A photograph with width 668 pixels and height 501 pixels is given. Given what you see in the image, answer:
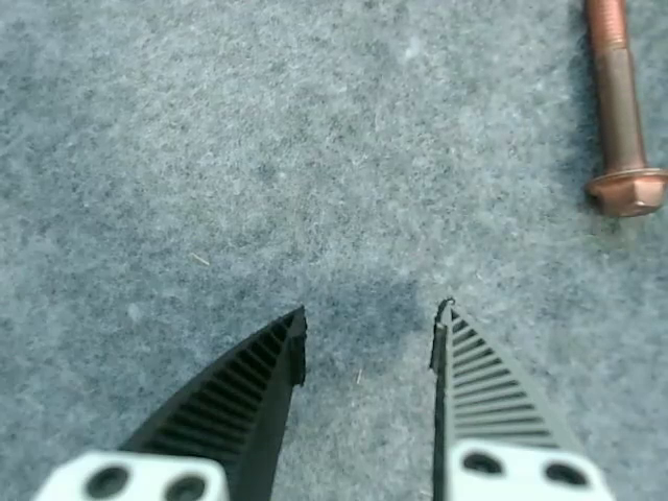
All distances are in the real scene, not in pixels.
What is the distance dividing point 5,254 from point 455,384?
135mm

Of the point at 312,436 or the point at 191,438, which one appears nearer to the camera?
the point at 191,438

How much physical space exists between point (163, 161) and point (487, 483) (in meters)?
0.121

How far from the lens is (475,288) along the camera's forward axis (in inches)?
5.26

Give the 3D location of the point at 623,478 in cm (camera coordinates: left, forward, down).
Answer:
(-7.8, 12.7, 6.2)

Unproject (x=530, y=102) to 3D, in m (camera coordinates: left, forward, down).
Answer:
(-0.057, 0.137, -0.043)

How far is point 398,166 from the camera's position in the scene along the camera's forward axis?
0.452 feet

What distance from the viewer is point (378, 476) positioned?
0.131 meters

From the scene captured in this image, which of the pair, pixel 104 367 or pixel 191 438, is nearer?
pixel 191 438

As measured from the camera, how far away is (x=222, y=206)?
14.0cm

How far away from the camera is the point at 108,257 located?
5.54 inches

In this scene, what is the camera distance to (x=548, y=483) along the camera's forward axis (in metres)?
0.070

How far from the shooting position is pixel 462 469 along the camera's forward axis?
7.3 centimetres

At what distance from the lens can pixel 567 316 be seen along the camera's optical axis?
131 millimetres

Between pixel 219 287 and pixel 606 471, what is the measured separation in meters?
0.118

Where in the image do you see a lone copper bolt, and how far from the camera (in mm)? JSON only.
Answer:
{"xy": [618, 104], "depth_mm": 128}

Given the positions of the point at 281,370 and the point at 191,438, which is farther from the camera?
the point at 281,370
